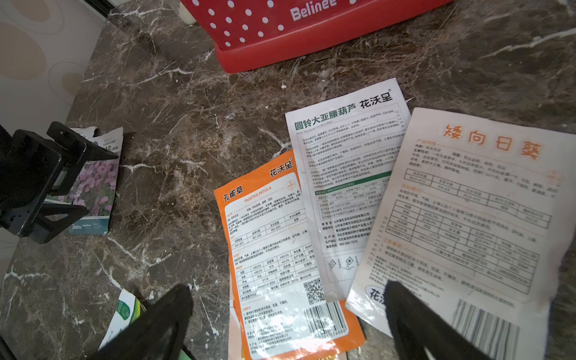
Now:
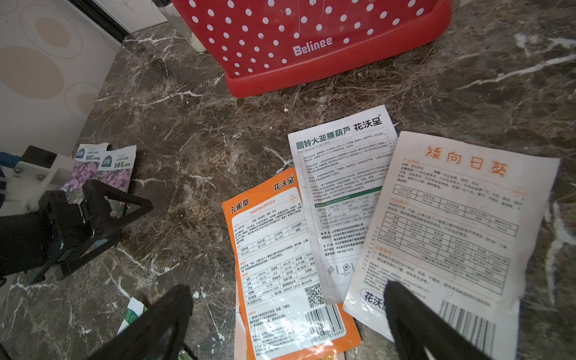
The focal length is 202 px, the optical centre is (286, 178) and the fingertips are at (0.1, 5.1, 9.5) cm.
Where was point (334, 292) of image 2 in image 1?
[336, 288]
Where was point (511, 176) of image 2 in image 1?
[544, 158]
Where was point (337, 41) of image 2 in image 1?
[342, 1]
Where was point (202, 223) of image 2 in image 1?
[193, 212]
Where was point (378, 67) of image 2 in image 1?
[389, 34]
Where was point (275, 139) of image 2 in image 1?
[272, 119]
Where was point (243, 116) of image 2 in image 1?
[236, 94]
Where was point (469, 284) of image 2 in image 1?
[491, 282]
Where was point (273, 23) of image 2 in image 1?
out of view
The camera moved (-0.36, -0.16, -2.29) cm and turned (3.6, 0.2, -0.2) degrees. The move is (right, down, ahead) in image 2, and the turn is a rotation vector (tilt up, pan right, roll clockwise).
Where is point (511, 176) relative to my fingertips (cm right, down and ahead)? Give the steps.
Same point in image 1: (544, 158)
Lens distortion: small
Corrected for the turn = (544, 158) rotated by (-3.6, -0.2, 0.2) degrees = (541, 172)
Shift in x = 541 - 511 = 30 px
Pixels from centre = 541 - 286 = 255 px
Depth = (focal length * move right - pixels from centre * move ahead) / shift = (202 * (-0.36) - 255 * (-2.29)) / 30 = (-72.72 - (-583.95)) / 30 = 511.23 / 30 = 17.0 cm
Right of the camera = (x - centre x) * depth / focal length = (511 - 286) * 17.0 / 202 = 18.9 cm
Down from the camera = (y - centre y) * depth / focal length = (176 - 178) * 17.0 / 202 = -0.2 cm
Offset = (right, down, depth) - fingertips = (18.9, -0.2, 17.0) - (0.1, 5.1, 9.5) = (18.8, -5.3, 7.5) cm
Between the fingers? no
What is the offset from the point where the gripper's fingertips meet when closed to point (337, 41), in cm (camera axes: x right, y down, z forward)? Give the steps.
Same point in image 1: (342, 1)
Lens distortion: small
Corrected for the turn = (342, 1) rotated by (-3.6, -0.2, 0.2) degrees = (339, 23)
Shift in y = 23 - 41 = -18 px
Pixels from centre = 23 - 178 = -155 px
Depth = (focal length * move down - pixels from centre * move ahead) / shift = (202 * (-0.16) - (-155) * (-2.29)) / (-18) = (-32.32 - 354.95) / (-18) = -387.27 / (-18) = 21.5 cm
Right of the camera ~ 5.4 cm
Down from the camera ~ -13.7 cm
Offset = (right, down, depth) - fingertips = (5.4, -13.7, 21.5) - (0.1, 5.1, 9.5) = (5.3, -18.8, 12.0) cm
Between the fingers? no
